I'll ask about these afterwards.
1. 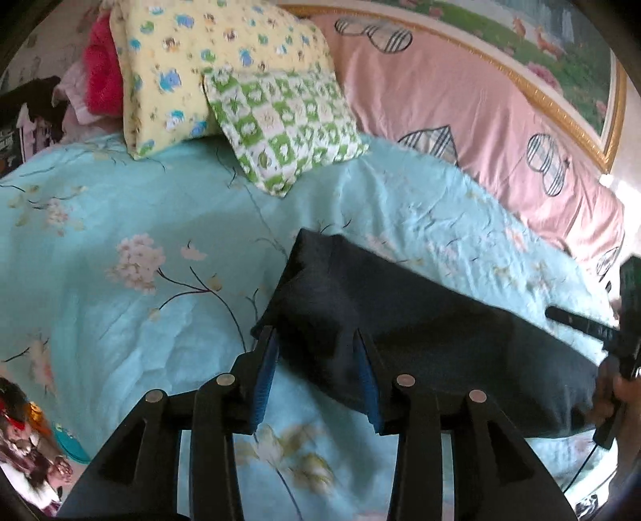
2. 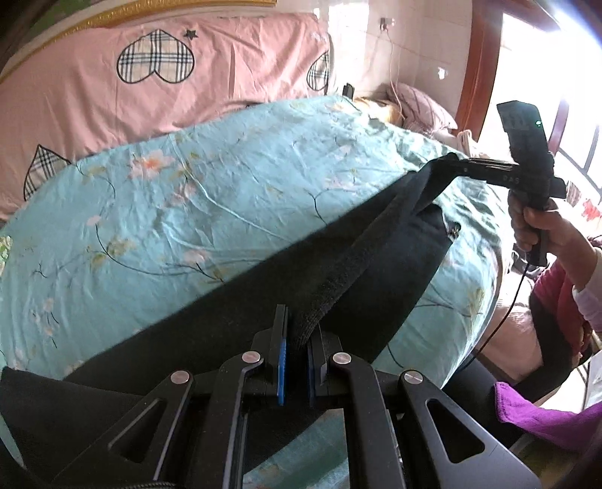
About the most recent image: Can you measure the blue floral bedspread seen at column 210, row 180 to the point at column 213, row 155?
0.087 m
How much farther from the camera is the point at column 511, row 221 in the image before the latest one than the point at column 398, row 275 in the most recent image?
0.272 m
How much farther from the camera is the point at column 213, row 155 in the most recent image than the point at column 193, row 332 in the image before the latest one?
0.246 m
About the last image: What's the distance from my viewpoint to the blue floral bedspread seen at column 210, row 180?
0.352 m
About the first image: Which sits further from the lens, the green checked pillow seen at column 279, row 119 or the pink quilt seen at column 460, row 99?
The pink quilt
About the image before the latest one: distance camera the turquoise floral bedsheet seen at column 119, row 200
0.201 m
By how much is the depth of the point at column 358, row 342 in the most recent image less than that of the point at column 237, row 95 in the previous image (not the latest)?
0.100 m
